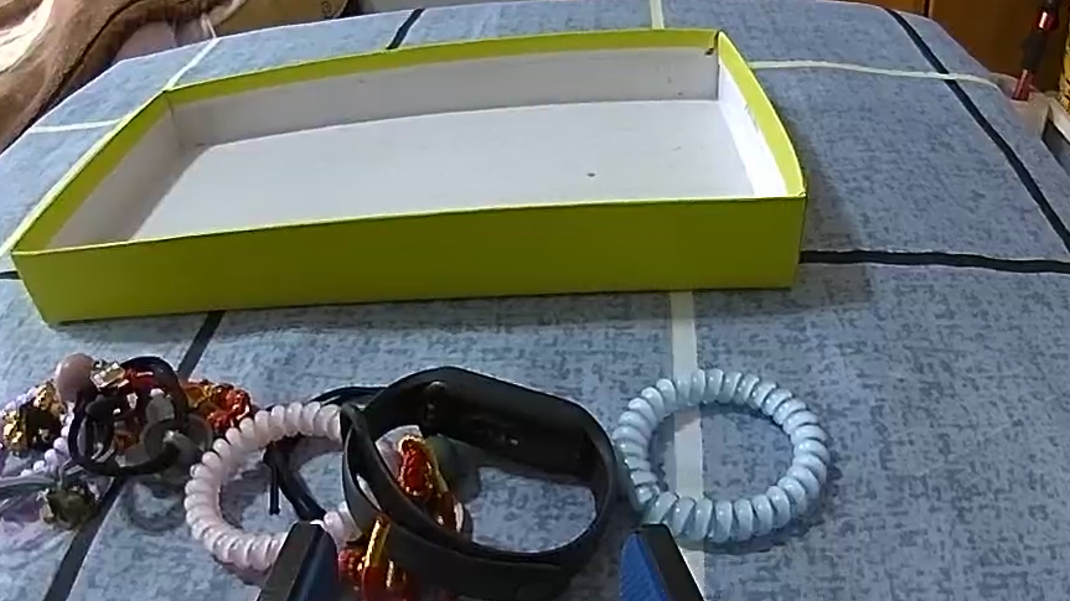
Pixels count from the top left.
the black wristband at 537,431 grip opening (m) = 0.063
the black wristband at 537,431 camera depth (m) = 0.181
